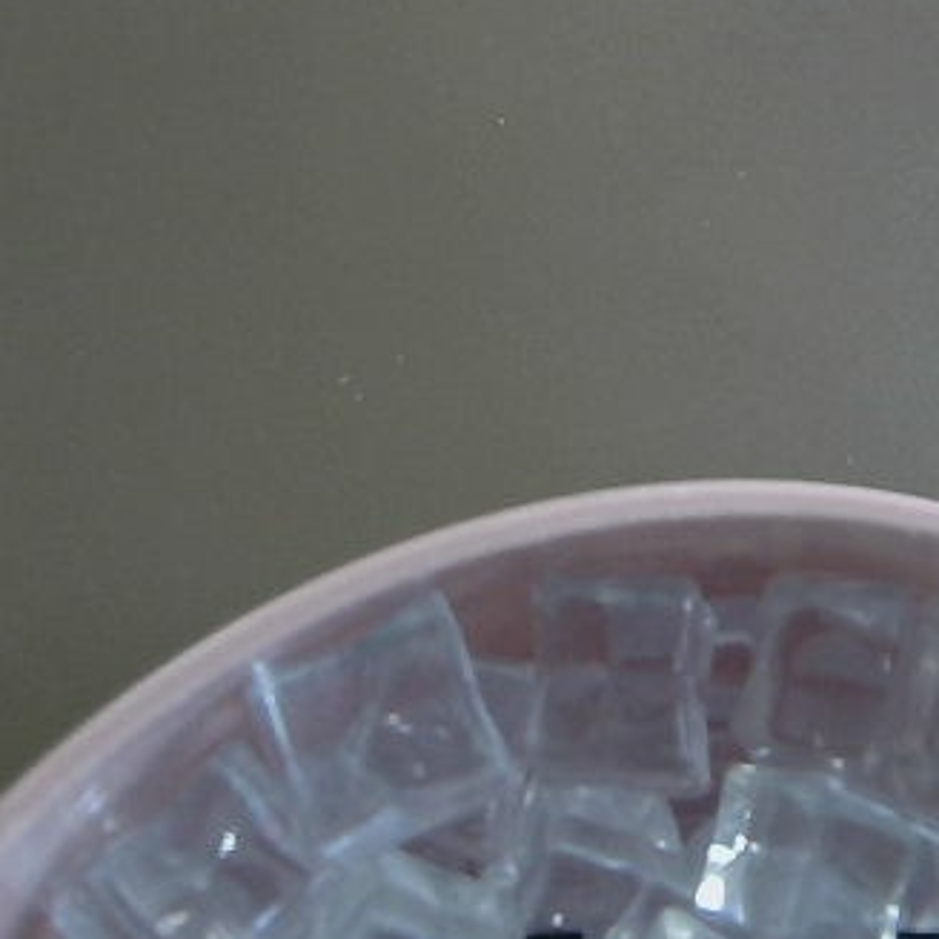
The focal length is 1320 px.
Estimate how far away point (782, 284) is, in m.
0.24
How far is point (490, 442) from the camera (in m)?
0.23
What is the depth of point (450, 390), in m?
0.23
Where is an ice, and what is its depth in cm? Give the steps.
Position in the image: (622, 642)
Edge pixels: (619, 781), (623, 578)
Span in the image = sqrt((623 - 619)^2 + (781 - 578)^2) = 203 px
Physical span: about 2.5 cm
Distance = focal length * physical span / span in the image = 1320 * 2.5 / 203 = 16.3 cm
